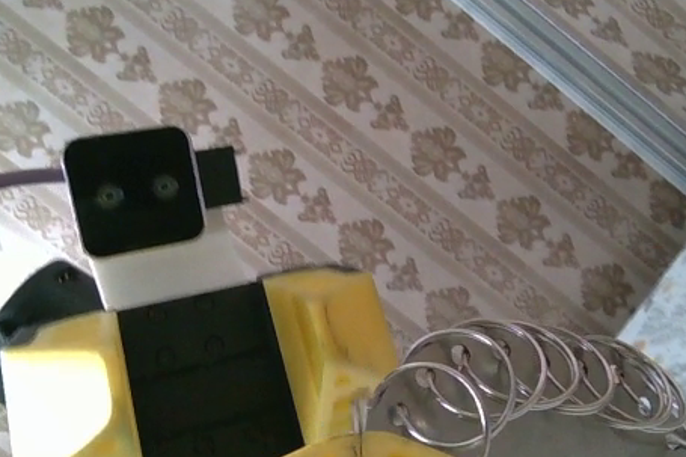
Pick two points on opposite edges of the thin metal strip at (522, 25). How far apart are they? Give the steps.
Physical size ~ 5.3 cm
Edge pixels: (507, 45), (537, 8)
Size in pixels = sqrt((537 - 507)**2 + (45 - 8)**2) = 48 px
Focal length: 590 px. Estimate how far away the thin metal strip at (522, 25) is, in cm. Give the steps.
Depth = focal length * physical size / size in pixels = 590 * 5.3 / 48 = 65.1 cm
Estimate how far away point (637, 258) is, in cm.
73.5
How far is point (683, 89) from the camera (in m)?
0.627
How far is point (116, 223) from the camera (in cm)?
19.8
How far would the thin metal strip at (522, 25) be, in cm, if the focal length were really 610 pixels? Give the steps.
Depth = focal length * physical size / size in pixels = 610 * 5.3 / 48 = 67.4 cm
